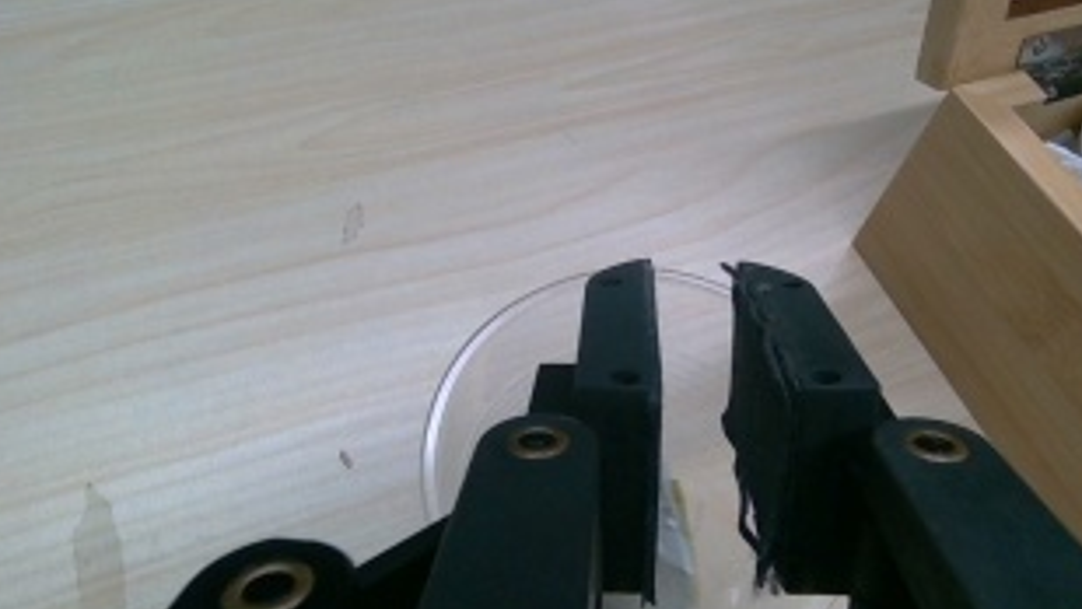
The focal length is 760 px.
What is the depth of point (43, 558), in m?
0.19
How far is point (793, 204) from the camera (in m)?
0.28
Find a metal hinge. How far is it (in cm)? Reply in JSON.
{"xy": [1066, 57], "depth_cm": 23.0}
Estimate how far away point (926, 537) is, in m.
0.06
